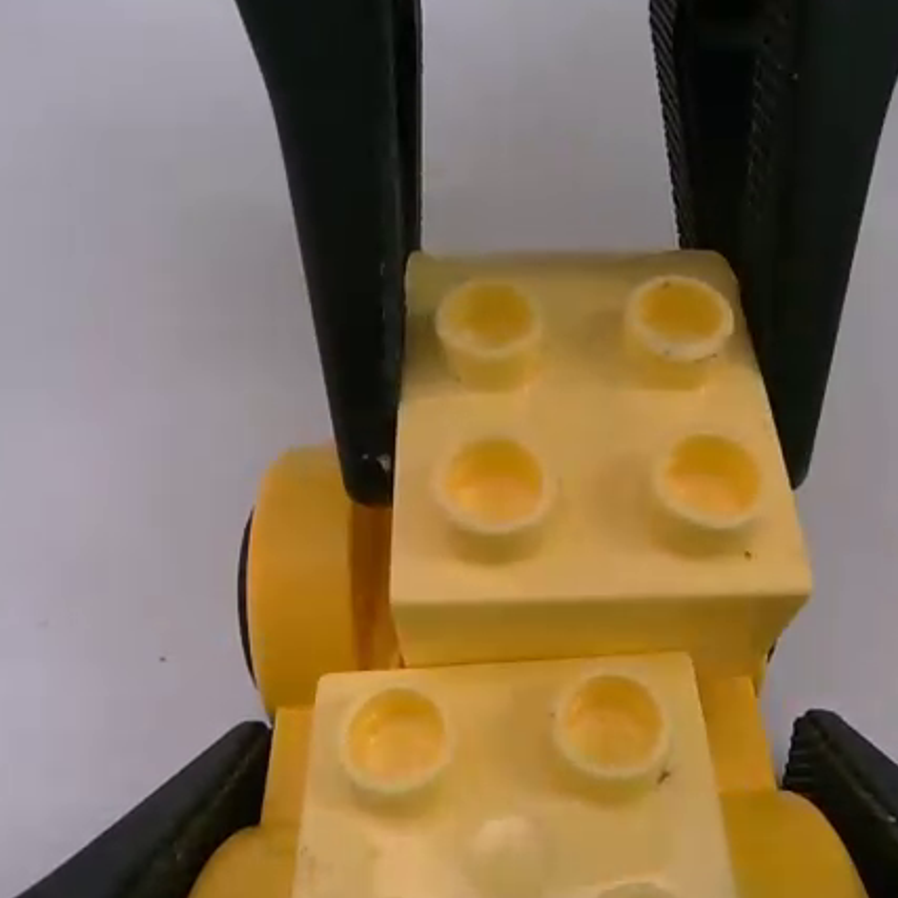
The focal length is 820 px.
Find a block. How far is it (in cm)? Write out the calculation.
Location: (505, 812)
Opposite edges: (303, 809), (720, 809)
Span in the image = 720 - 303 = 417 px
Physical span: about 3.1 cm
Distance from the camera = focal length * physical span / span in the image = 820 * 3.1 / 417 = 6.1 cm
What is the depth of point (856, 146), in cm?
6.8
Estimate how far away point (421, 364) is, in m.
0.074
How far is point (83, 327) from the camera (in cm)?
16.1
